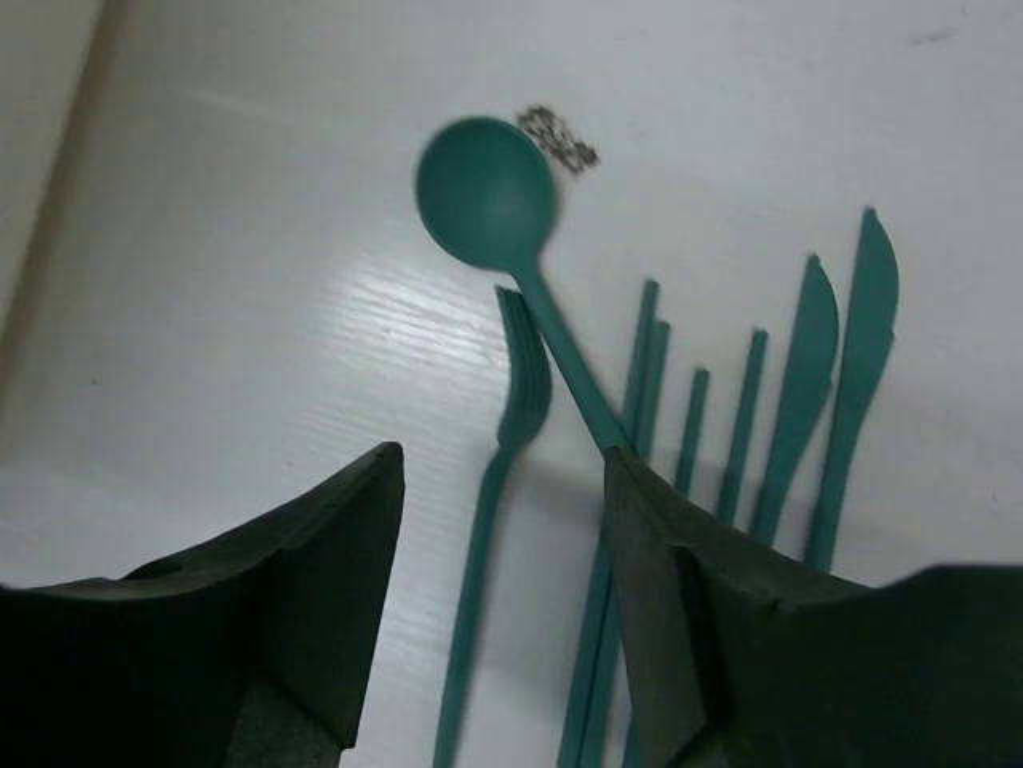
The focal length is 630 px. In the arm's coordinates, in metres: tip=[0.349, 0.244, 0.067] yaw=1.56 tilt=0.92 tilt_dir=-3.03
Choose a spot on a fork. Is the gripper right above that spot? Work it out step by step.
Fork: at (528, 404)
Going straight down, the gripper lands at: (532, 447)
Error right in the image ≈ -0.001 m
Error up in the image ≈ 0.014 m
Image right, in the arm's axes = (cos(yaw), sin(yaw)) = (cos(1.56), sin(1.56)) = (0.011, 1.000)
Image up, in the arm's axes = (-sin(yaw), cos(yaw)) = (-1.000, 0.011)
Move = error right × image right + error up × image up = -0.001 × (0.011, 1.000) + 0.014 × (-1.000, 0.011) = (-0.014, -0.001) m
Target = tip + move = (0.349, 0.244) + (-0.014, -0.001) = (0.335, 0.243) m
Distance to move = √((-0.014)² + (-0.001)²) = 0.014 m
Lined up (within 0.02 m)? 0.014 < 0.02, so yes
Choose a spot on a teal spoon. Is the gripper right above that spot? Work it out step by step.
Teal spoon: at (485, 183)
Going straight down, the gripper lands at: (532, 447)
Error right in the image ≈ -0.015 m
Error up in the image ≈ 0.084 m
Image right, in the arm's axes = (cos(yaw), sin(yaw)) = (cos(1.56), sin(1.56)) = (0.011, 1.000)
Image up, in the arm's axes = (-sin(yaw), cos(yaw)) = (-1.000, 0.011)
Move = error right × image right + error up × image up = -0.015 × (0.011, 1.000) + 0.084 × (-1.000, 0.011) = (-0.084, -0.014) m
Target = tip + move = (0.349, 0.244) + (-0.084, -0.014) = (0.265, 0.230) m
Distance to move = √((-0.084)² + (-0.014)²) = 0.085 m
Lined up (within 0.02 m)? 0.085 ≥ 0.02, so no
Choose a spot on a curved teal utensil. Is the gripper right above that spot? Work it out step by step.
Curved teal utensil: at (816, 328)
Going straight down, the gripper lands at: (532, 447)
Error right in the image ≈ 0.086 m
Error up in the image ≈ 0.036 m
Image right, in the arm's axes = (cos(yaw), sin(yaw)) = (cos(1.56), sin(1.56)) = (0.011, 1.000)
Image up, in the arm's axes = (-sin(yaw), cos(yaw)) = (-1.000, 0.011)
Move = error right × image right + error up × image up = 0.086 × (0.011, 1.000) + 0.036 × (-1.000, 0.011) = (-0.035, 0.086) m
Target = tip + move = (0.349, 0.244) + (-0.035, 0.086) = (0.314, 0.330) m
Distance to move = √((-0.035)² + 0.086²) = 0.093 m
Lined up (within 0.02 m)? 0.093 ≥ 0.02, so no
